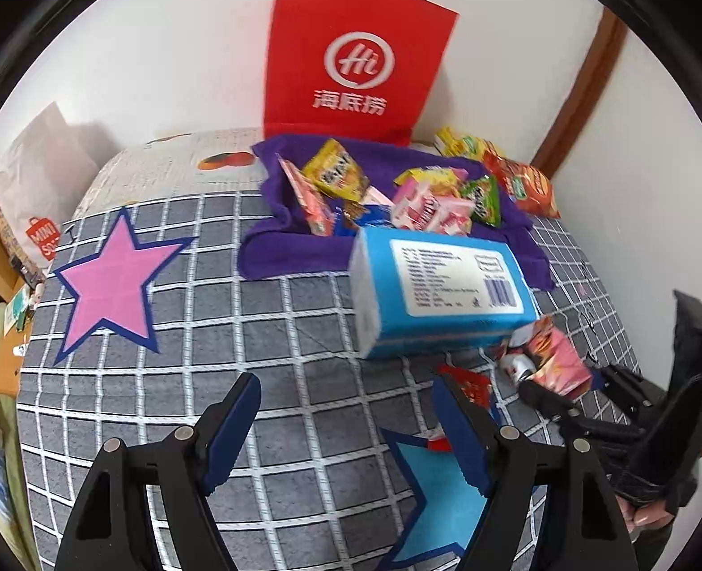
I'd like to know the distance between the tissue pack at (440, 289) and the checked bedcover at (261, 334). Use cm. Round it. Format: JSON
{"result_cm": 14}
I'd like to know the distance between the blue star at (440, 500) and the purple cloth at (288, 258). Use cm. Round it. Format: JSON
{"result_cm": 23}
I'd like to know the distance between the surface at (147, 255) and the pink snack packet at (552, 356). Use cm. Round it. Format: JSON
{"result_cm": 36}
I'd like to know the distance between the surface at (368, 195) and the surface at (415, 151). Use cm. Round it. Format: JSON
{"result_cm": 16}
